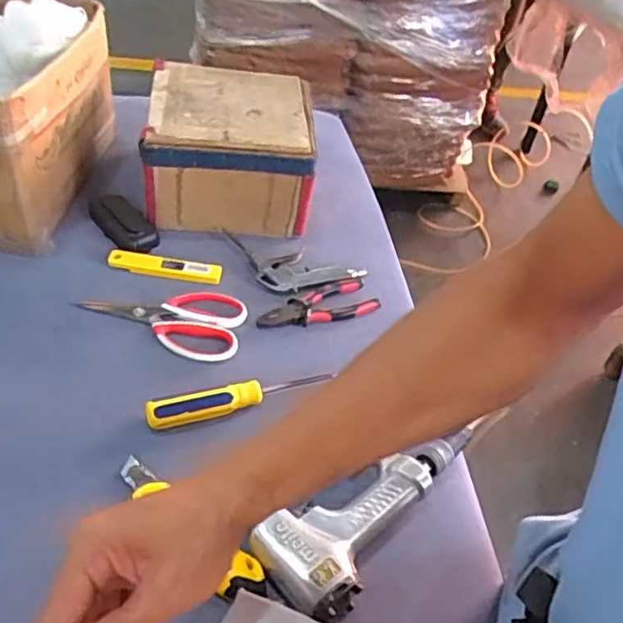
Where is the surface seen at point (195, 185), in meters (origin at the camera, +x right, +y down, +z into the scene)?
(-0.145, -0.157, 0.783)

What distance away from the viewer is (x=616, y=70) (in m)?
1.816

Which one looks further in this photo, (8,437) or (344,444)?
(8,437)

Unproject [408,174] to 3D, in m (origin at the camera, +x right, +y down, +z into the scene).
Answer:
(0.333, -0.467, 2.170)

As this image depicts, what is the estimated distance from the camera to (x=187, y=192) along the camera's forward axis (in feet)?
2.590

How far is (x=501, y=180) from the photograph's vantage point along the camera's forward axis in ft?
8.448

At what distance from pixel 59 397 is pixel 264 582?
0.909 ft

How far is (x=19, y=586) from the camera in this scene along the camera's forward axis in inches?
19.46

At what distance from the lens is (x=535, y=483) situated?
5.297 ft

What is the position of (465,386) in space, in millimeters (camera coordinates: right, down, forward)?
(91, 44, 376)

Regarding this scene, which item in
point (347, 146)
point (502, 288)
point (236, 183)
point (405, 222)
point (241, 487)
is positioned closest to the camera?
point (241, 487)

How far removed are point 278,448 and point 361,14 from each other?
1.609 m

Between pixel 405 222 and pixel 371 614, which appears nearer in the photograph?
pixel 371 614

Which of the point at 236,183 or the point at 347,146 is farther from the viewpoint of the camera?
the point at 347,146

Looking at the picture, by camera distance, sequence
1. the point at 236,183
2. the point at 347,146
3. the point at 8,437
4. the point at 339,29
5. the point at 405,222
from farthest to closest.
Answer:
1. the point at 405,222
2. the point at 339,29
3. the point at 347,146
4. the point at 236,183
5. the point at 8,437

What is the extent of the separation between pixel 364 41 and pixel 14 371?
1.460 metres

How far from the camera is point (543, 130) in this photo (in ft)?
8.342

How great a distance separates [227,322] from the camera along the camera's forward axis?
714 mm

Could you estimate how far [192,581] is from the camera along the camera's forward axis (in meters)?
0.311

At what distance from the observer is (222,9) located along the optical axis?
67.34 inches

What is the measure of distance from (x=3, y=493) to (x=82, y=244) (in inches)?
12.97

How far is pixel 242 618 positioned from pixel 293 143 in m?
0.572

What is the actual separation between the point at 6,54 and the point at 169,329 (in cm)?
36.8
